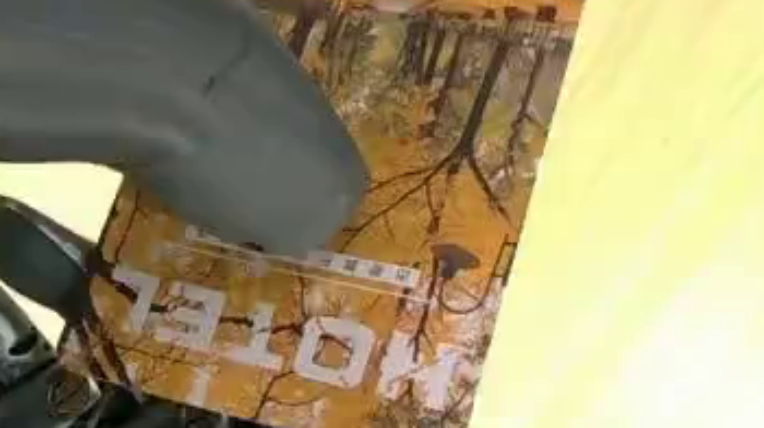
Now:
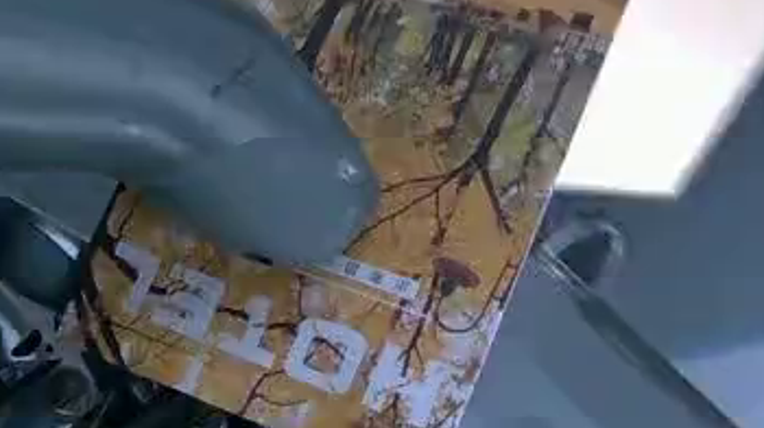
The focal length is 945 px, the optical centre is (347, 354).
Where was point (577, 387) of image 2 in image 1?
out of view
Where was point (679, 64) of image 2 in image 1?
out of view
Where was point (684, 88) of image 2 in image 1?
out of view
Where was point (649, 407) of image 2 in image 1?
out of view
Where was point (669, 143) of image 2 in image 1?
out of view
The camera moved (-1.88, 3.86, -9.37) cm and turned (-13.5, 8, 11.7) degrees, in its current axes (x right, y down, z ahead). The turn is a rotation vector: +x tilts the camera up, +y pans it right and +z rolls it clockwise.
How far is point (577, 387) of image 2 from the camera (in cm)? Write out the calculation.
Same point in image 1: out of view, so can't triangulate
Depth: about 140.6 cm
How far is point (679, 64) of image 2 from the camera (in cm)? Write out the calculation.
Same point in image 1: out of view, so can't triangulate
Depth: about 54.0 cm
